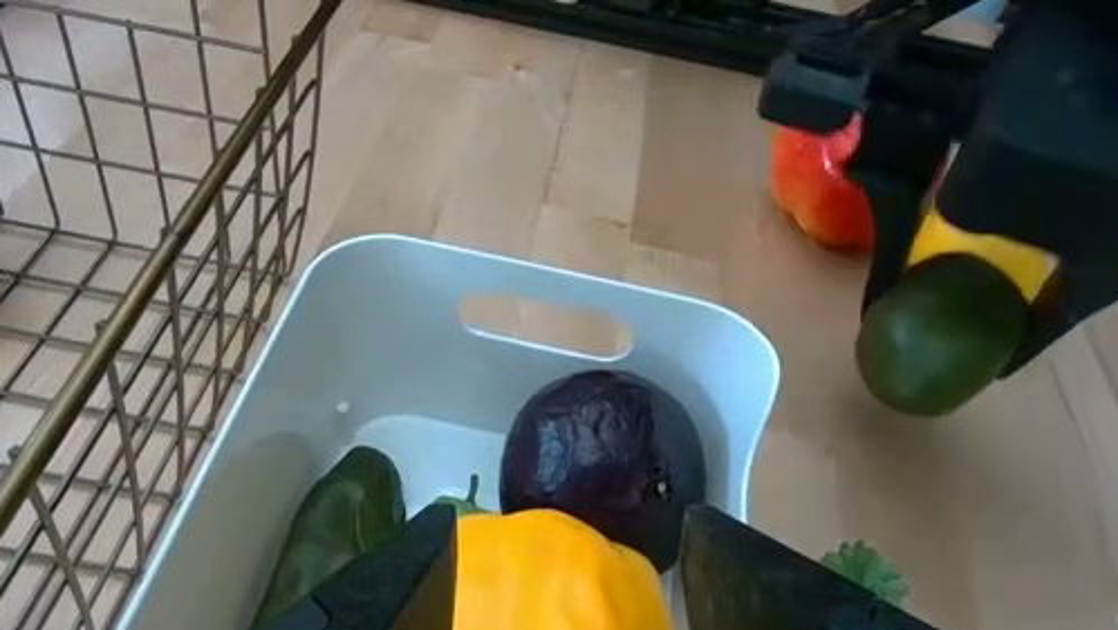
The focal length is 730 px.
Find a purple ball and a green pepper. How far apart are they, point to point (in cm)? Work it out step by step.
Purple ball: at (603, 449), depth ≈ 20.5 cm
Green pepper: at (334, 527), depth ≈ 21.1 cm
Gap across the image ≈ 8.1 cm
Depth gap = 21.1 - 20.5 = 0.6 cm
Distance = √(gap across the image² + depth gap²) = √(8.1² + 0.6²) = 8.1 cm
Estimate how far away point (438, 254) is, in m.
0.22
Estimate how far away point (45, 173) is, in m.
0.31
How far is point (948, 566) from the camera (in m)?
0.27
